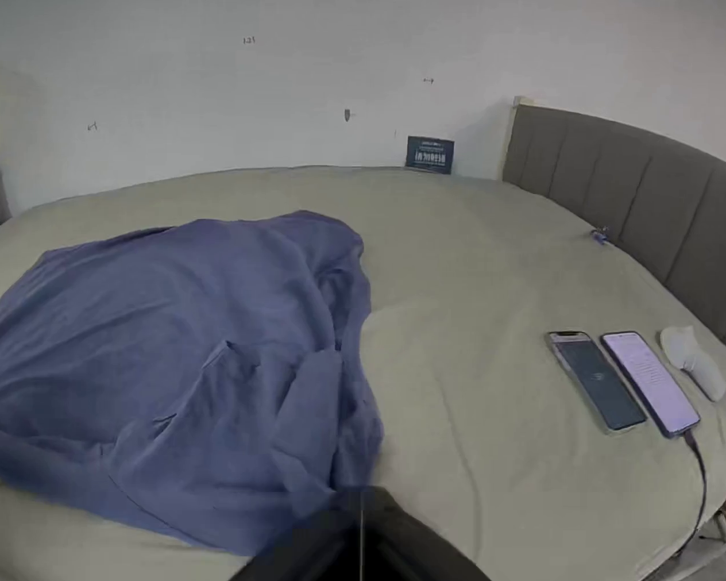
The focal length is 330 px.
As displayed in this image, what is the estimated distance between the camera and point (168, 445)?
0.547ft

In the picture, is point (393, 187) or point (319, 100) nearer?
point (393, 187)

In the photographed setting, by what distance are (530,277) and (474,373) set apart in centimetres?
23.3

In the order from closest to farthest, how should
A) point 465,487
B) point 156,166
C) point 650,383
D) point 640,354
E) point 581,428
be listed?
point 465,487, point 581,428, point 650,383, point 640,354, point 156,166

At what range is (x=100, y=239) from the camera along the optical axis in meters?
0.515

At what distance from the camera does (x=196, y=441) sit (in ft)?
0.571

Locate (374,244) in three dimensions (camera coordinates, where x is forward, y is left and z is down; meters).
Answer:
(0.495, -0.018, -0.070)

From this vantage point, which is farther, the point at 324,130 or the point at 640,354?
the point at 324,130

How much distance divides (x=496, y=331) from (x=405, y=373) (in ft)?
0.414

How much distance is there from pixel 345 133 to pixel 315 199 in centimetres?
53.2

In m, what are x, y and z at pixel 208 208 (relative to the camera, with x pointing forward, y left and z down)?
(0.629, 0.319, -0.180)

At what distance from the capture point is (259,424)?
0.610ft

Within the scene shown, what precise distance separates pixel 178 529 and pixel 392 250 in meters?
0.424

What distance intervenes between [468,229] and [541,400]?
14.87 inches

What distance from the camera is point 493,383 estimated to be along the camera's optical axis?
10.85 inches

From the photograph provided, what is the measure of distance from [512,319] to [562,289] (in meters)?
0.139

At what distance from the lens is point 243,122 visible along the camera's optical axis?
998mm

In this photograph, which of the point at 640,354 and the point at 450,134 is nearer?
the point at 640,354

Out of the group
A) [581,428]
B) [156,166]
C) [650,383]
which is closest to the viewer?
[581,428]

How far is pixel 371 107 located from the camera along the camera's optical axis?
1.035 metres

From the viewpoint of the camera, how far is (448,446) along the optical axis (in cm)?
22.1

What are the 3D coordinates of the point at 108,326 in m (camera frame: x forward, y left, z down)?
(0.237, 0.231, 0.022)

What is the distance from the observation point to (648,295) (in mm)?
415
